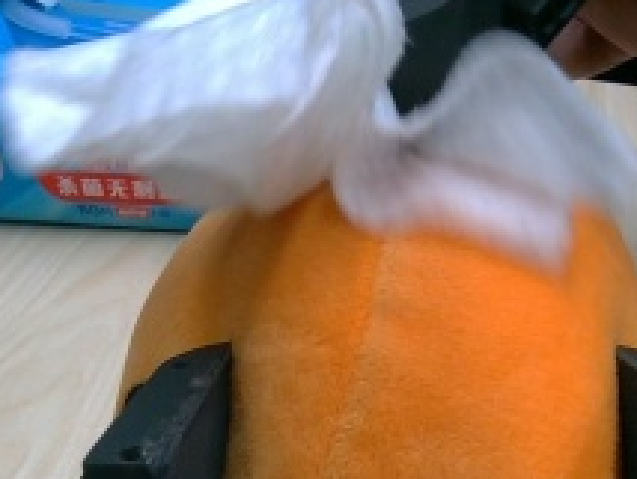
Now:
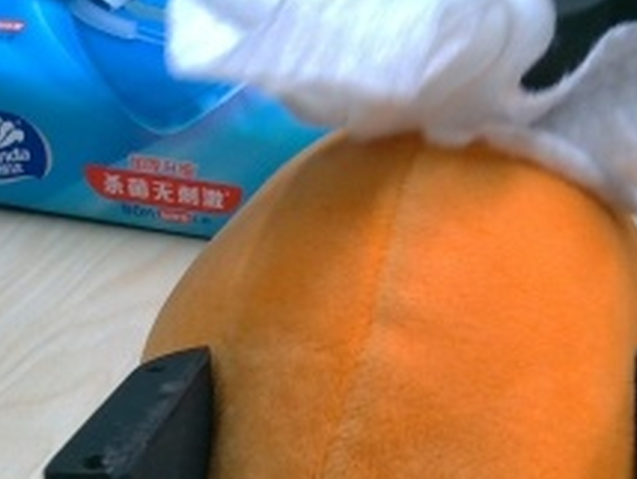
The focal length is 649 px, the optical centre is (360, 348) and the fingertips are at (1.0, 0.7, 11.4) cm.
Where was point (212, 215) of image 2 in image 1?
[170, 208]
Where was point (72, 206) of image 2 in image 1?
[30, 212]
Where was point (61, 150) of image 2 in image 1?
[10, 157]
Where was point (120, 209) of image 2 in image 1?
[78, 210]
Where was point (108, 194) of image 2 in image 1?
[63, 197]
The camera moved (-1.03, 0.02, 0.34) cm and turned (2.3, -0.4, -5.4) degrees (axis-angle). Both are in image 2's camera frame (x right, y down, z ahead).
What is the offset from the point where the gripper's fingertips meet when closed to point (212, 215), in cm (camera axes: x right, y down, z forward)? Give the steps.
In image 1: (170, 208)
Lens distortion: small
Corrected for the turn = (170, 208) rotated by (-2.3, 0.4, 5.4) degrees = (189, 218)
Parallax in x = 189 - 212 = -23 px
Pixels from centre = 189 - 360 = -171 px
Depth = (focal length · move right - pixels from centre · move ahead) / parallax = (649 · (-1.03) - (-171) · 0.34) / (-23) = (-668.47 - (-58.14)) / (-23) = -610.33 / (-23) = 26.5 cm
Right of the camera = (x - centre x) · depth / focal length = (212 - 360) · 26.5 / 649 = -6.0 cm
Down from the camera = (y - centre y) · depth / focal length = (215 - 348) · 26.5 / 649 = -5.4 cm
From the fingertips = (right, down, depth) - fingertips = (-6.0, -5.4, 26.5) - (1.0, 0.7, 11.4) = (-7.0, -6.1, 15.1) cm
Between the fingers? no
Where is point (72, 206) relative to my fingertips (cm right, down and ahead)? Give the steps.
In image 1: (30, 212)
Lens distortion: small
Corrected for the turn = (30, 212) rotated by (-2.3, 0.4, 5.4) degrees = (51, 210)
Parallax in x = 51 - 72 = -21 px
Pixels from centre = 51 - 360 = -309 px
Depth = (focal length · move right - pixels from centre · move ahead) / parallax = (649 · (-1.03) - (-309) · 0.34) / (-21) = (-668.47 - (-105.06)) / (-21) = -563.41 / (-21) = 26.8 cm
Right of the camera = (x - centre x) · depth / focal length = (72 - 360) · 26.8 / 649 = -11.9 cm
Down from the camera = (y - centre y) · depth / focal length = (206 - 348) · 26.8 / 649 = -5.9 cm
From the fingertips = (right, down, depth) - fingertips = (-11.9, -5.9, 26.8) - (1.0, 0.7, 11.4) = (-12.9, -6.6, 15.4) cm
Between the fingers? no
